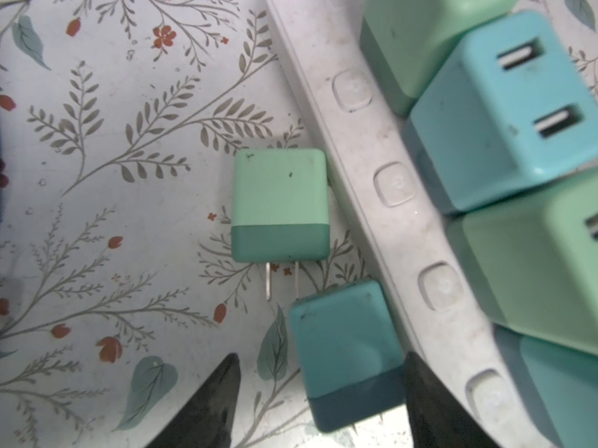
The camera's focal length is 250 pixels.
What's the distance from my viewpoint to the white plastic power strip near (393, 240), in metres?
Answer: 0.098
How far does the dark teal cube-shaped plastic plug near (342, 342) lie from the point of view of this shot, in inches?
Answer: 3.9
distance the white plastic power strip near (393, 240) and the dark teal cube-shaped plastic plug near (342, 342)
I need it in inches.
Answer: 1.7
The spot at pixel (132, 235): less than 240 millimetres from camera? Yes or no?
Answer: Yes.
